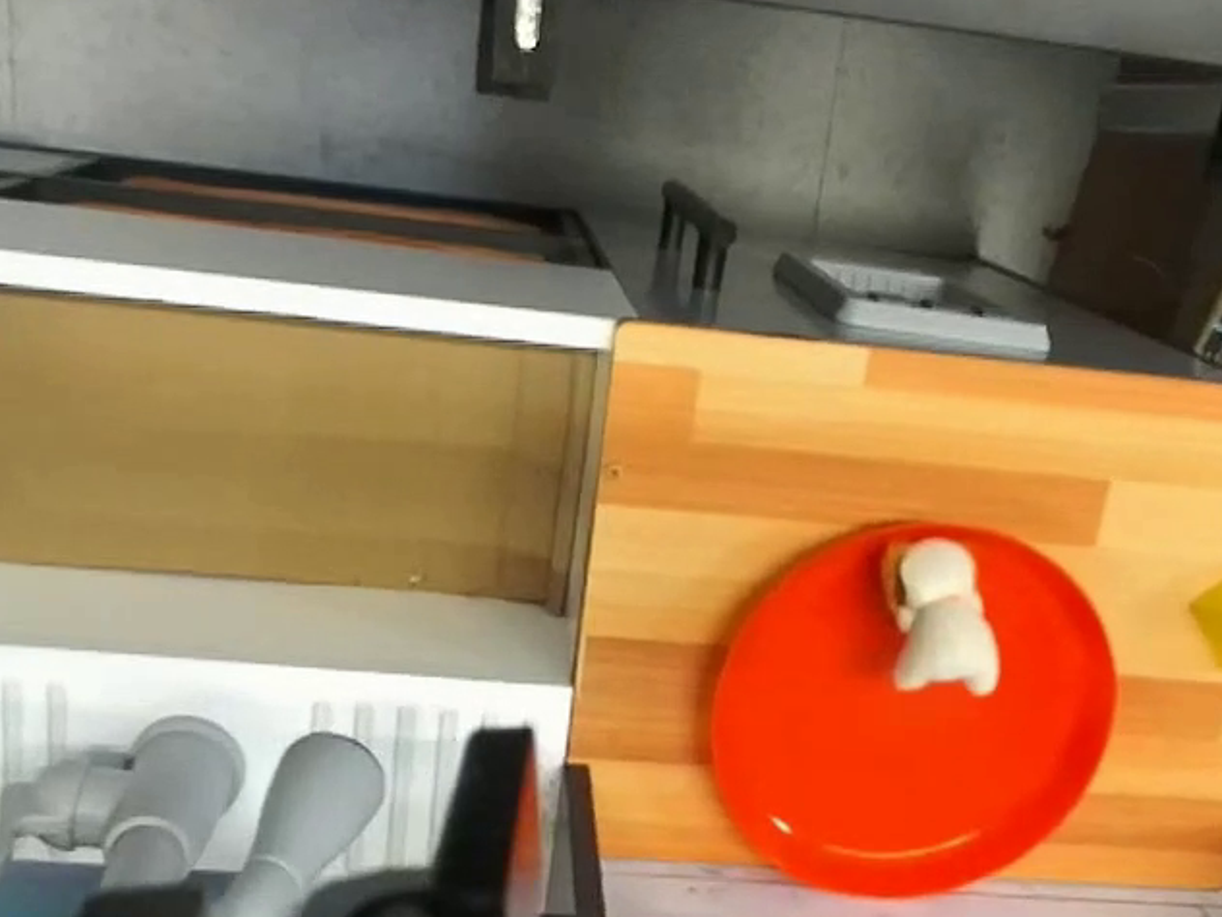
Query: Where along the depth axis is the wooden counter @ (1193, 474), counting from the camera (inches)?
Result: 25.6in.
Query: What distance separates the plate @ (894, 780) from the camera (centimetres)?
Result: 65.5cm.
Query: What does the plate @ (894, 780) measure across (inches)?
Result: 7.3in.
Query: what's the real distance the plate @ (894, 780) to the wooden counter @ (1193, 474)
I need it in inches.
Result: 7.7in.
